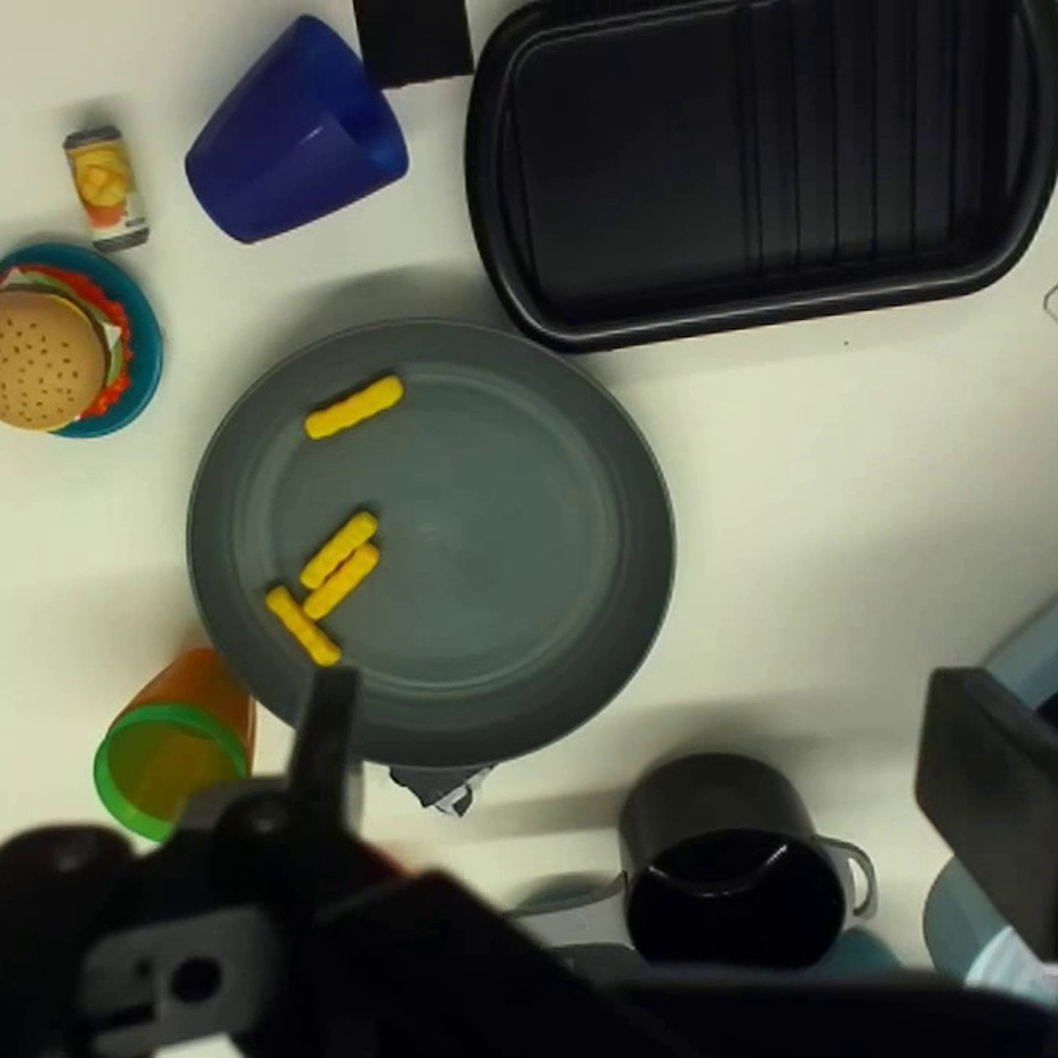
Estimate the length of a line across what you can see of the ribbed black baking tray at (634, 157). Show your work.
Real size ~ 26.0 cm
Opposite edges: (465, 176), (1057, 176)
Size in pixels = 1057 - 465 = 592 px
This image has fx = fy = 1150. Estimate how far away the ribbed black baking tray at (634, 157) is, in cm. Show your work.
Depth = focal length * real size / size in pixels = 1150 * 26.0 / 592 = 50.5 cm
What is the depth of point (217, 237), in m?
0.570
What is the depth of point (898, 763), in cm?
66.7
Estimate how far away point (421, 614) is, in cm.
63.9
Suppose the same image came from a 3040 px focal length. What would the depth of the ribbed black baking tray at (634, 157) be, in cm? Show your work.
Depth = focal length * real size / size in pixels = 3040 * 26.0 / 592 = 133.5 cm
